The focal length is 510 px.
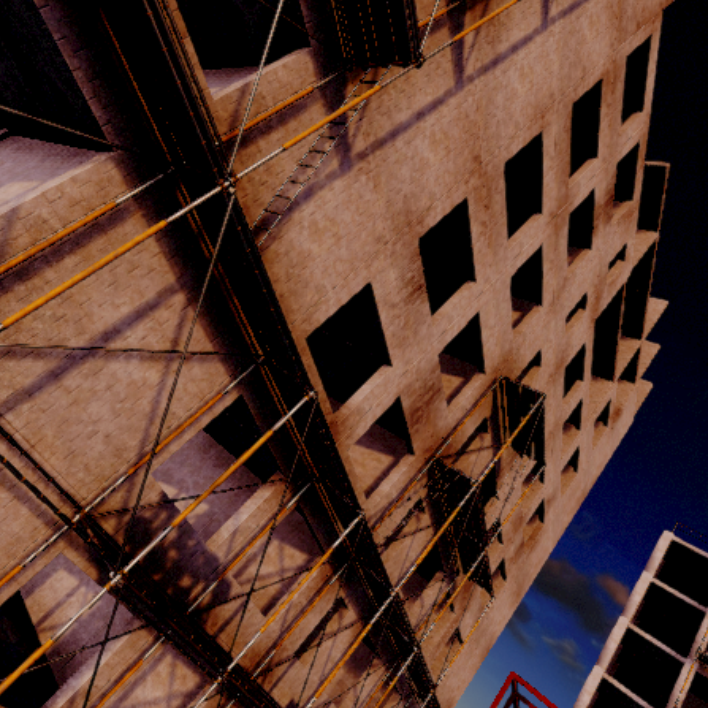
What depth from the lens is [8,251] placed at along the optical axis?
6.00 metres

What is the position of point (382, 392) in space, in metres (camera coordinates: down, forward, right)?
(0.94, 13.73, 0.70)

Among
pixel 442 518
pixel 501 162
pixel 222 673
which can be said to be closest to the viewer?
pixel 222 673

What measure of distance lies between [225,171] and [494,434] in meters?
17.1

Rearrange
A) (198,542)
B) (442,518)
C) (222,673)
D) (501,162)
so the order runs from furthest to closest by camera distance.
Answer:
(442,518) > (501,162) > (198,542) > (222,673)

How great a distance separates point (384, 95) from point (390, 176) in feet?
5.51

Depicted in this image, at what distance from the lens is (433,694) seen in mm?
20504

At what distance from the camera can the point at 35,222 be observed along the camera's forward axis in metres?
6.10

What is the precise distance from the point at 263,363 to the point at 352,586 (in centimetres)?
971

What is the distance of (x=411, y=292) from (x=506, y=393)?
781 centimetres

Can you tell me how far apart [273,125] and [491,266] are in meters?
9.43

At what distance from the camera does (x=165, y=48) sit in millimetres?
4908

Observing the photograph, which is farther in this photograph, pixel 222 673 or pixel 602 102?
pixel 602 102

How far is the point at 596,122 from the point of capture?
1807cm

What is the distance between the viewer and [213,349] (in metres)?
9.04

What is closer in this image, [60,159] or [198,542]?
[60,159]

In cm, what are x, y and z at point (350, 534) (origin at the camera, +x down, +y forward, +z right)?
(460, 1371, -15)

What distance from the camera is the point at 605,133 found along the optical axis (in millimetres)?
18689

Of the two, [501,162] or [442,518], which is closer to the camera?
[501,162]

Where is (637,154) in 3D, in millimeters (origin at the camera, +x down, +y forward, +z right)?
(-8445, 21900, 11732)

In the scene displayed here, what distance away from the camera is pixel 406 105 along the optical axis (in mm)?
10508

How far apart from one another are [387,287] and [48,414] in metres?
7.77

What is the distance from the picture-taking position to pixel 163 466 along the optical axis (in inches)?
738
